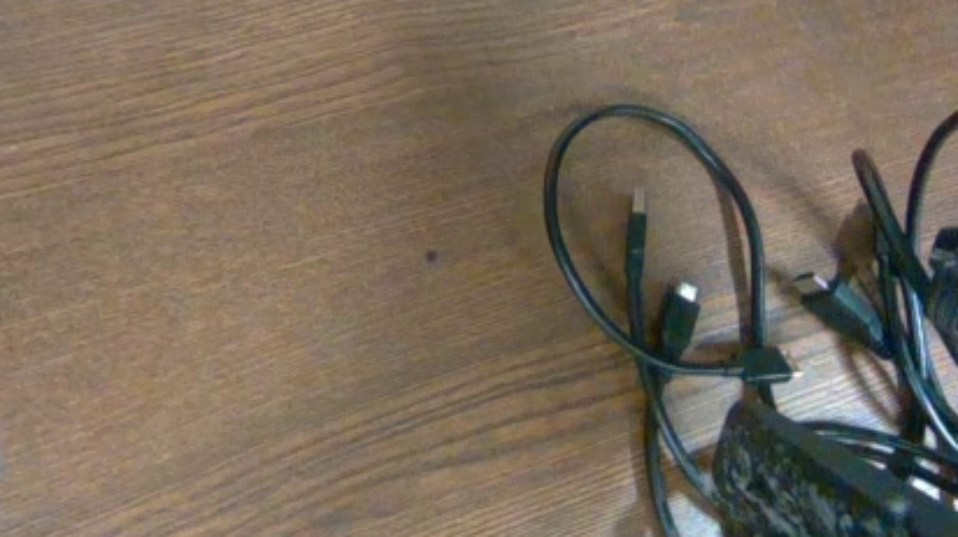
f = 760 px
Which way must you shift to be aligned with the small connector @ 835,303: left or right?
right
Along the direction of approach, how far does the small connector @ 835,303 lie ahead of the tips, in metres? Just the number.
0.213
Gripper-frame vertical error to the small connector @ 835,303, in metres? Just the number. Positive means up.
-0.136
